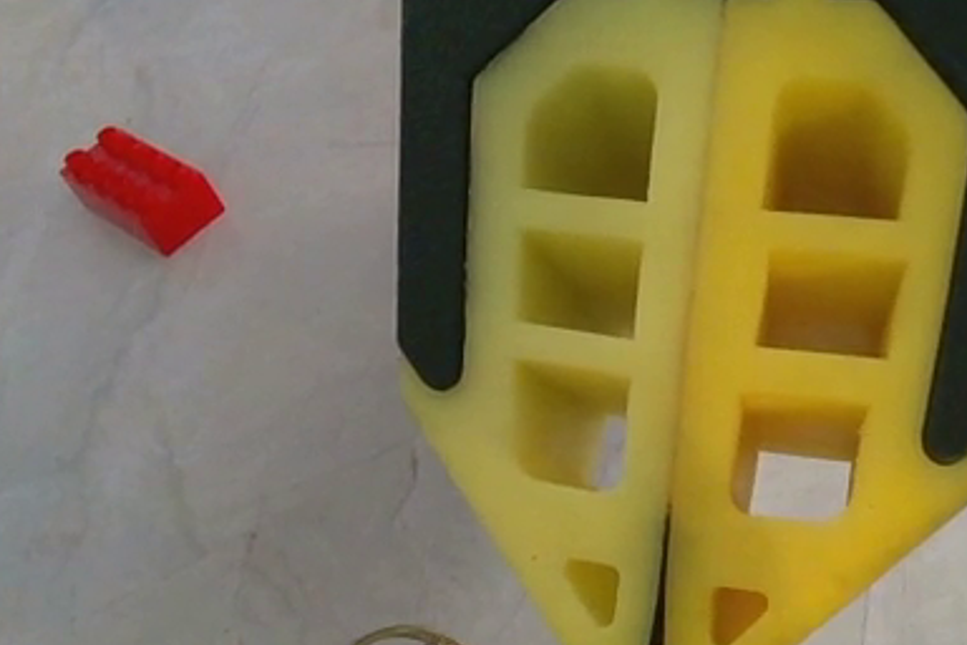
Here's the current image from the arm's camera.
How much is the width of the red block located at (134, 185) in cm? 3.4 cm.
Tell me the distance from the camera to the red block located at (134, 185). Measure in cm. 38.7 cm.
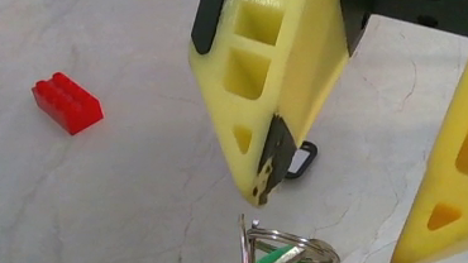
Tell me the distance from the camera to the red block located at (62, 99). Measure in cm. 41.6 cm.
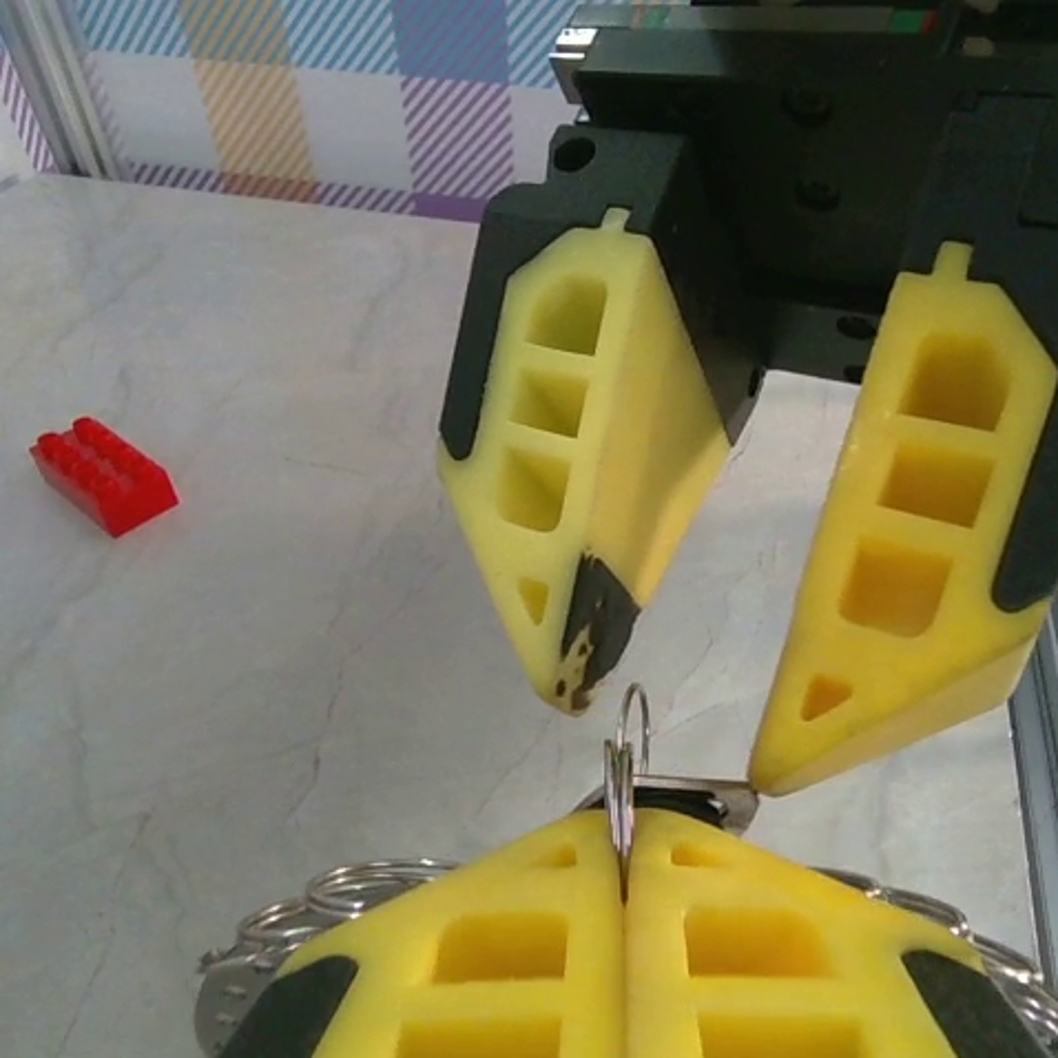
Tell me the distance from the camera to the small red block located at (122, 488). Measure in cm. 37.3 cm.
